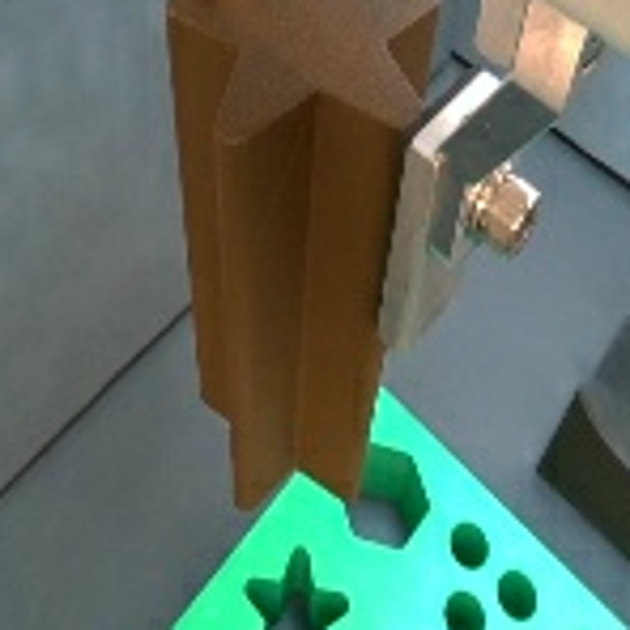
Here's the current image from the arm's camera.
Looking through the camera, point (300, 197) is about 12.6 cm away.
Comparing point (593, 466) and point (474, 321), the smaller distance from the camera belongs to point (593, 466).
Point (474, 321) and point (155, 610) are 27.9 cm apart.
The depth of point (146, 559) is 40.6 cm.
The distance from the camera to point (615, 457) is 39.7 cm.
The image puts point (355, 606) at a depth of 35.1 cm.
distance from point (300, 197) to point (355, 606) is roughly 26.2 cm
